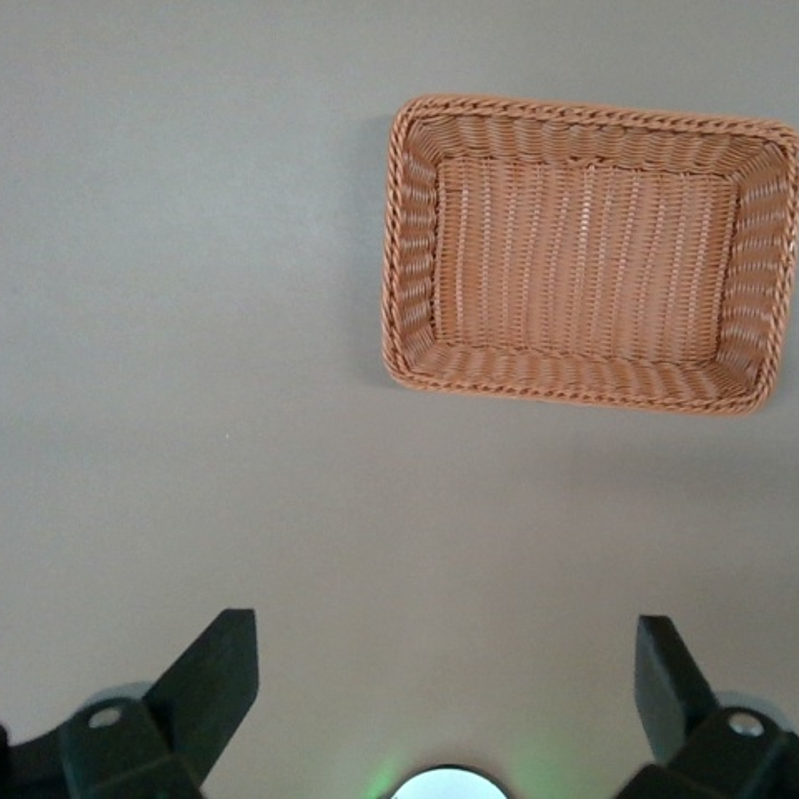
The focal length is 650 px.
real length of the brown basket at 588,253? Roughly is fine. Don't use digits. Thirty-four centimetres
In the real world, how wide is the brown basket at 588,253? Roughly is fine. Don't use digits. Twenty-four centimetres
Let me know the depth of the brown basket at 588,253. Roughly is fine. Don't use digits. Sixty centimetres
